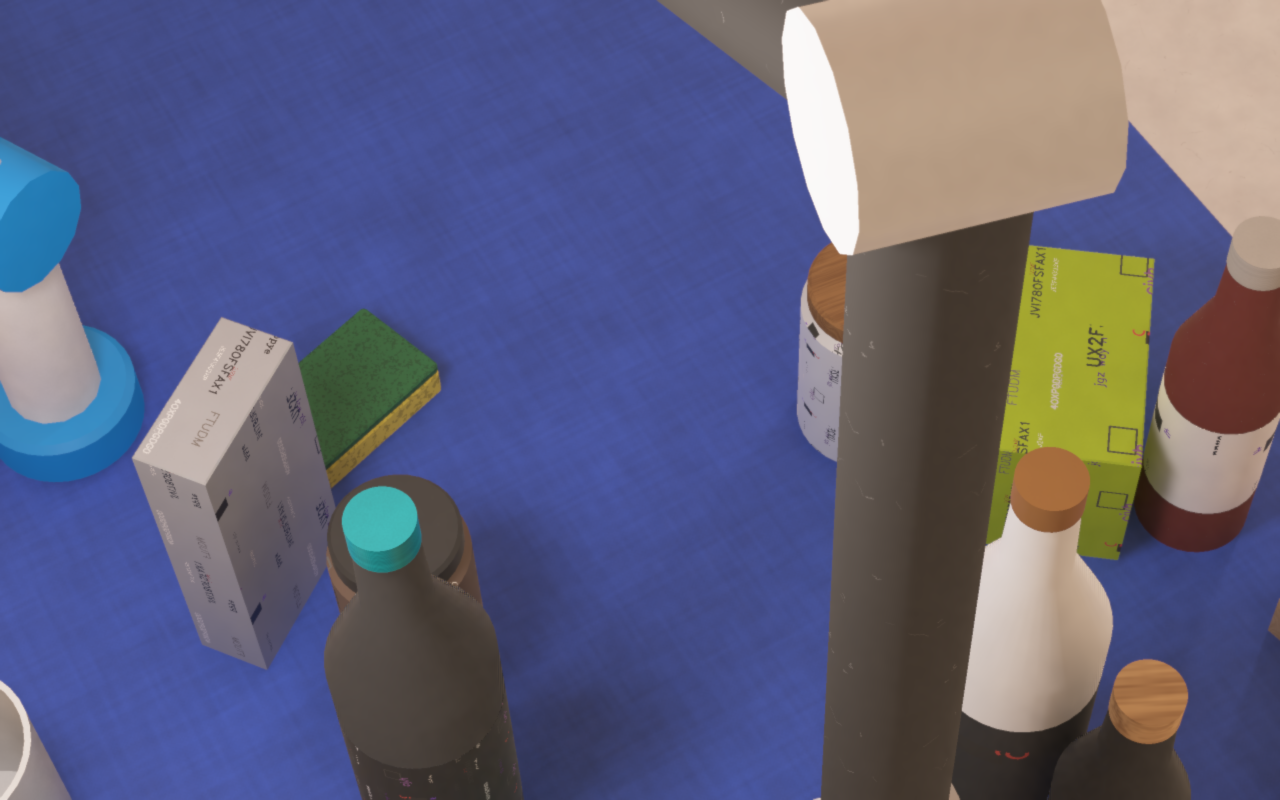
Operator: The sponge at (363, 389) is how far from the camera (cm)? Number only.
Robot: 137
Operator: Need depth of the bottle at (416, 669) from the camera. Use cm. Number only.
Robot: 107
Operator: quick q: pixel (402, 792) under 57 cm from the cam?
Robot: No
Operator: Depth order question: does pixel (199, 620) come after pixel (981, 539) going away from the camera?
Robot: Yes
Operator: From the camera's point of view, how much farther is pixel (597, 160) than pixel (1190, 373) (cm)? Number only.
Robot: 27
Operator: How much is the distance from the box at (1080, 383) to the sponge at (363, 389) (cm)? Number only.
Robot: 38
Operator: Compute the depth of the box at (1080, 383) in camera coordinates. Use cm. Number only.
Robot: 128
